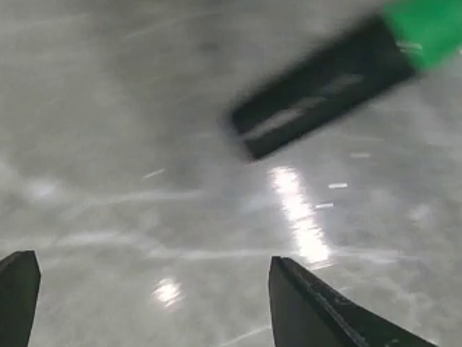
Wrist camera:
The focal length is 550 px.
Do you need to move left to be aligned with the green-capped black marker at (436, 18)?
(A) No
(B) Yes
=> A
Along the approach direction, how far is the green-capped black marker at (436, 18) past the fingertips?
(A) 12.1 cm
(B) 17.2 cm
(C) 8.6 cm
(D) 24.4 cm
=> C
